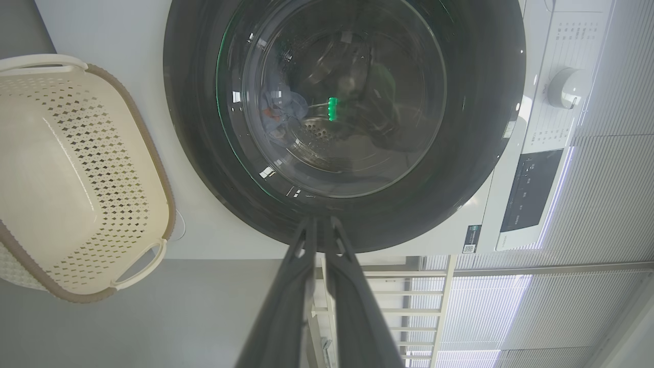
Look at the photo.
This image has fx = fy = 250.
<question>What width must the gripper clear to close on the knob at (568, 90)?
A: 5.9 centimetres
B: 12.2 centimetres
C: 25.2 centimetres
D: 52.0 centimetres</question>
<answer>A</answer>
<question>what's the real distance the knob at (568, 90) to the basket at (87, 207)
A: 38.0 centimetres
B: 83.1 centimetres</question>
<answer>B</answer>
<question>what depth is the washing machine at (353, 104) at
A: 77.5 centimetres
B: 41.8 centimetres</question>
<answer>B</answer>
